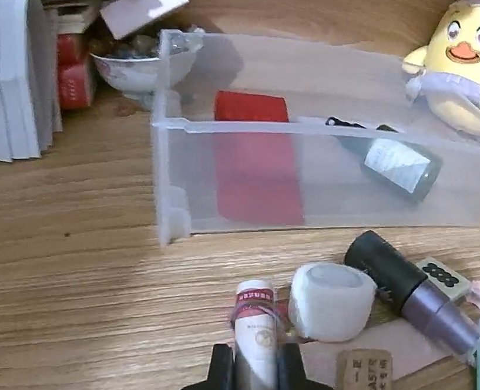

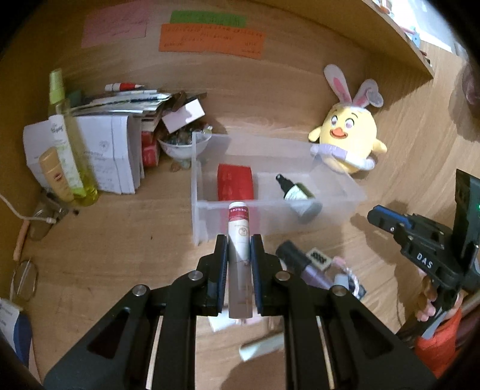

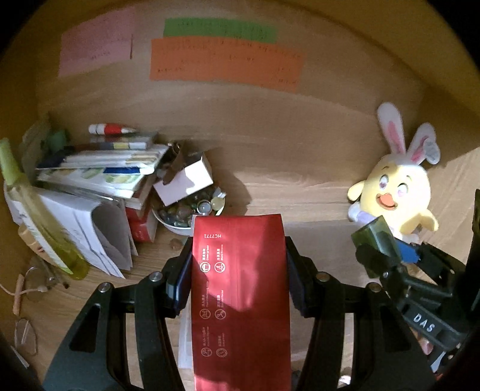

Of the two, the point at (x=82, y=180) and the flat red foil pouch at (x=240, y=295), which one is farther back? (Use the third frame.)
point at (x=82, y=180)

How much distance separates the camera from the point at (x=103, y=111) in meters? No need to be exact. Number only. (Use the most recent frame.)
0.20

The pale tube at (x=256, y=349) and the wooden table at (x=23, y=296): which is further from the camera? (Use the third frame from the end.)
wooden table

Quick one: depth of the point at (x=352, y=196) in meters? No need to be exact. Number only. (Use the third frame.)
0.35

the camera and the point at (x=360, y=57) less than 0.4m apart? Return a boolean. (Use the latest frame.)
true

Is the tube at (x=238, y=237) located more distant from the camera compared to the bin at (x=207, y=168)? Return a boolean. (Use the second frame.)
false

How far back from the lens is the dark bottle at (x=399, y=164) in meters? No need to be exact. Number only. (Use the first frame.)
0.19

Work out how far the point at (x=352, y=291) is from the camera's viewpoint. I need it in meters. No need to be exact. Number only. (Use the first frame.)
0.14

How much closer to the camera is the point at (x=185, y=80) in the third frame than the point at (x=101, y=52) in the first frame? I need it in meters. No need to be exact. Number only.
0.09

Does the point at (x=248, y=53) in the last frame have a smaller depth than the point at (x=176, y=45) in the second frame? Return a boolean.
true

